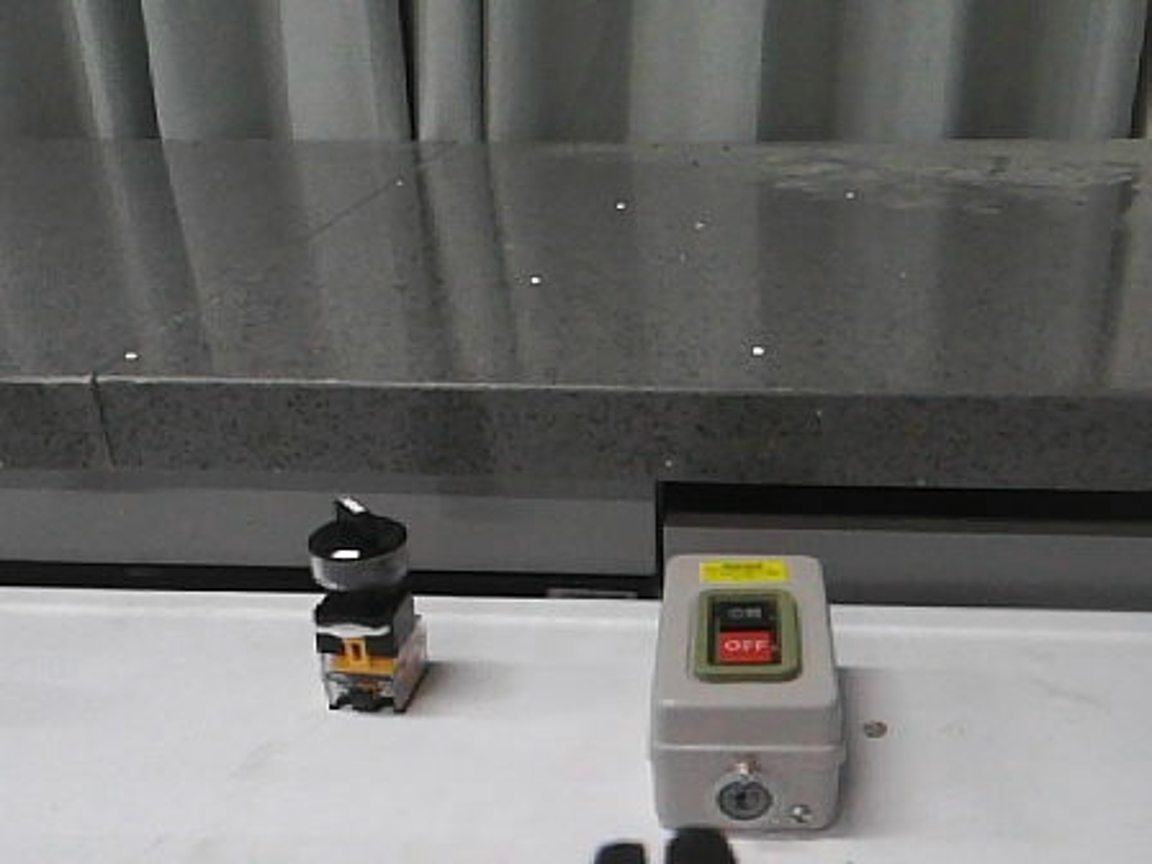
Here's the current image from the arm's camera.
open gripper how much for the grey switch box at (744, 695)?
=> 58 mm.
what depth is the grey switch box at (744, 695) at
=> 383 mm.
